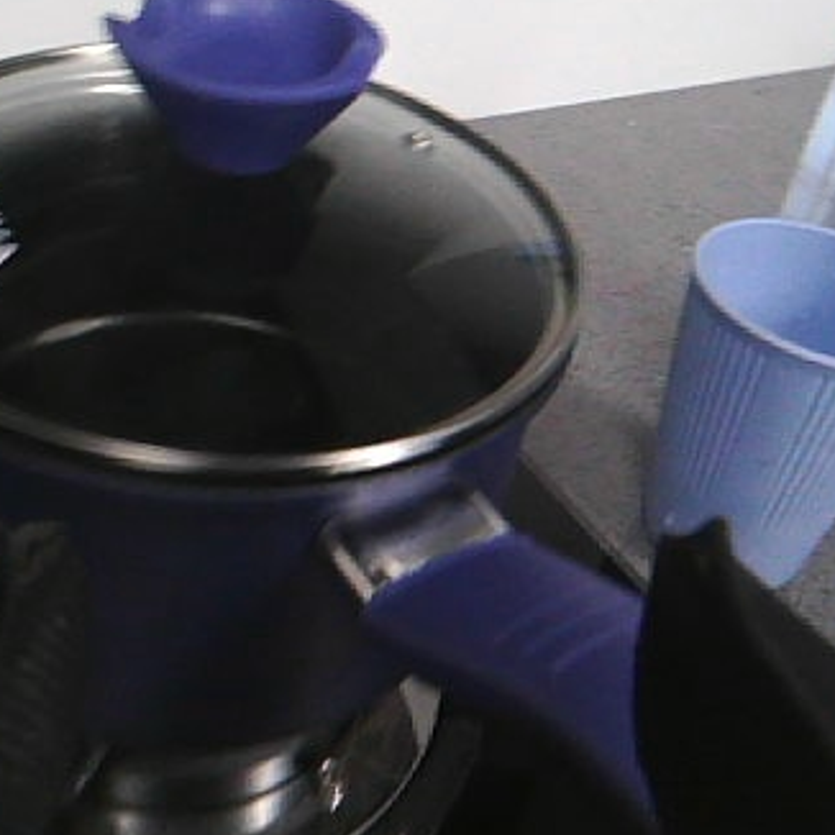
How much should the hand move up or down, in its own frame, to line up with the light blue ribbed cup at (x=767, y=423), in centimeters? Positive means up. -10
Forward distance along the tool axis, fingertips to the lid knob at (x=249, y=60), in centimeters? 18
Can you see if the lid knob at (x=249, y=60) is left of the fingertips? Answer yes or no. Yes.
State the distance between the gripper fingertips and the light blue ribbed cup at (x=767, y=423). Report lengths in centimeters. 28
